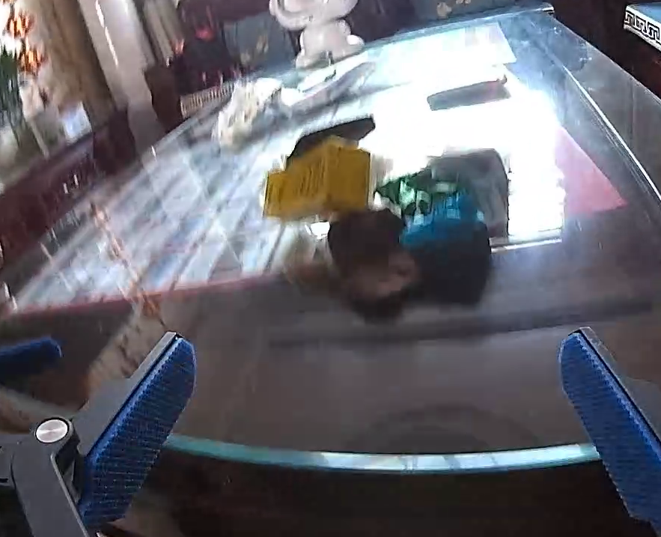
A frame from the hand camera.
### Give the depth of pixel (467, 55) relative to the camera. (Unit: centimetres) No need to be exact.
Roughly 81 centimetres.

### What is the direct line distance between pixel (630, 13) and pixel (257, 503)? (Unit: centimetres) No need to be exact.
Somewhere around 170 centimetres.

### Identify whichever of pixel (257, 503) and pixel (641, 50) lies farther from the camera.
That would be pixel (641, 50).

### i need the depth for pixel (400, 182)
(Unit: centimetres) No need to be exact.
About 37 centimetres.

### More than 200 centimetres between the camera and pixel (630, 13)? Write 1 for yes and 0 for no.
0

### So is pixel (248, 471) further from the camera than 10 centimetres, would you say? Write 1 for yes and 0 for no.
1

